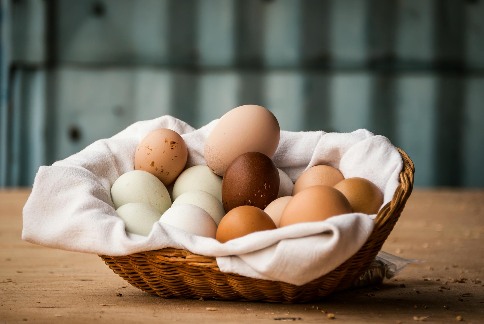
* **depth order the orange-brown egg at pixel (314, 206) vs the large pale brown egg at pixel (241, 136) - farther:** the large pale brown egg
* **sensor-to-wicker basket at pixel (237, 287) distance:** 51.4cm
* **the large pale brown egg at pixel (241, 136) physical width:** 5.2cm
